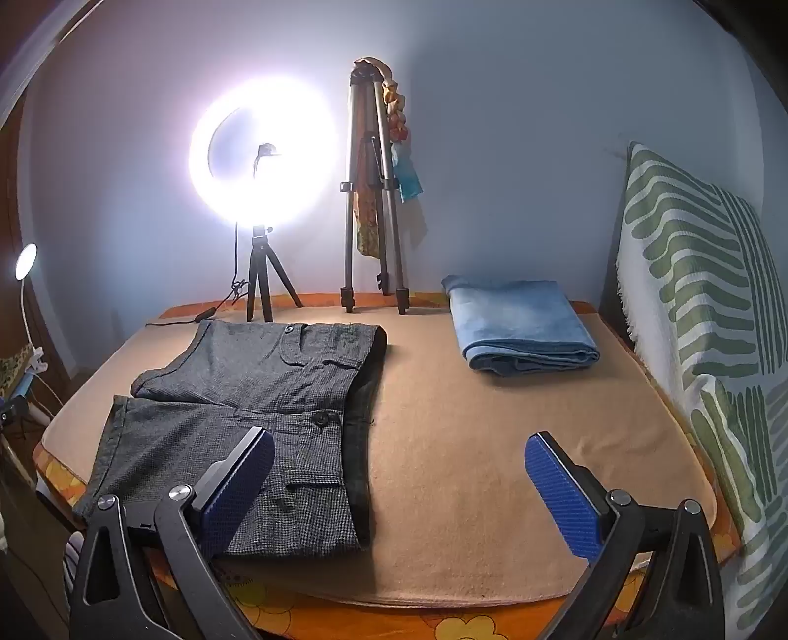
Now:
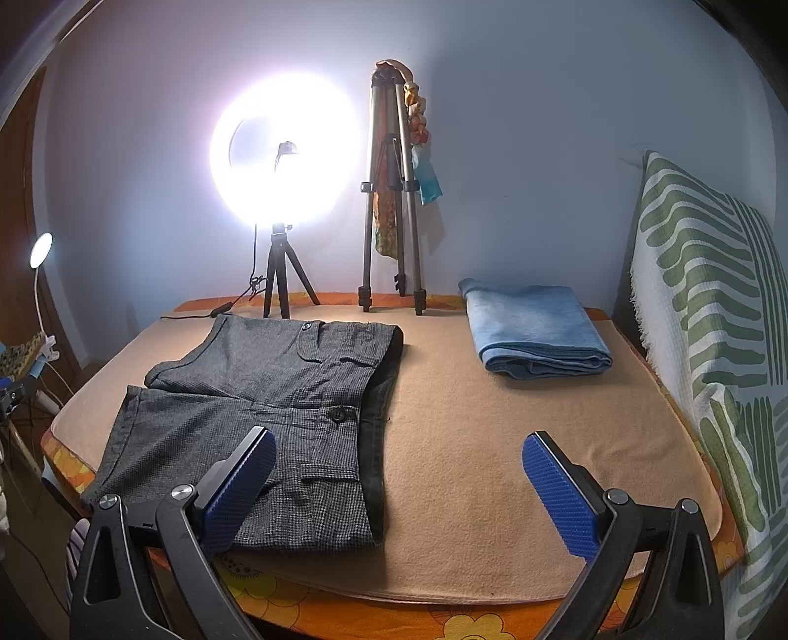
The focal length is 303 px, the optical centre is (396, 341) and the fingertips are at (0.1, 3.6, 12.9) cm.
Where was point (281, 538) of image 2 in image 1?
[268, 546]
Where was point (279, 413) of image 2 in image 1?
[262, 419]
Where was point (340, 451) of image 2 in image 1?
[324, 455]
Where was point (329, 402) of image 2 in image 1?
[312, 406]
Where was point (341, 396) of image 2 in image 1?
[324, 400]
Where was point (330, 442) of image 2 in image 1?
[313, 447]
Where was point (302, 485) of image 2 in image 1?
[287, 492]
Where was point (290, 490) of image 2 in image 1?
[275, 497]
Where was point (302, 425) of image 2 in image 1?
[285, 431]
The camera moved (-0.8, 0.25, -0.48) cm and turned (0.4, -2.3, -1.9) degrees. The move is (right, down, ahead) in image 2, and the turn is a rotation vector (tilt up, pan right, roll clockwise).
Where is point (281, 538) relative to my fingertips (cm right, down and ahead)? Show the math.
Match in image 1: (268, 546)
Lens distortion: too large to triangulate
Depth by eye ≈ 20.5 cm
Right of the camera ≈ -9.8 cm
Down from the camera ≈ 16.9 cm
From the fingertips = (right, down, depth) - fingertips = (-9.8, 16.9, 20.5) - (0.1, 3.6, 12.9) = (-9.9, 13.3, 7.6) cm
Would closing now pinch that exact spot? no
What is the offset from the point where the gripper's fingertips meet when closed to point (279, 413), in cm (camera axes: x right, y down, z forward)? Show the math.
Match in image 1: (262, 419)
Lens distortion: small
Without the rotation = (262, 419) rotated by (-0.4, 2.3, 1.9) degrees = (274, 416)
Shift in x = 274 - 279 = -5 px, too small to triangulate
Depth by eye ≈ 34.8 cm
Right of the camera ≈ -14.6 cm
Down from the camera ≈ 8.9 cm
From the fingertips = (right, down, depth) - fingertips = (-14.6, 8.9, 34.8) - (0.1, 3.6, 12.9) = (-14.7, 5.3, 21.9) cm
Would closing now pinch that exact spot? no
